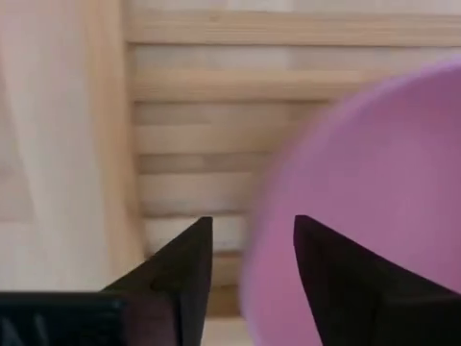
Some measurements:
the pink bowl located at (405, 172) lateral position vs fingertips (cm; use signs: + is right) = 9.9
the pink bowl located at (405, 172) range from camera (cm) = 18.4
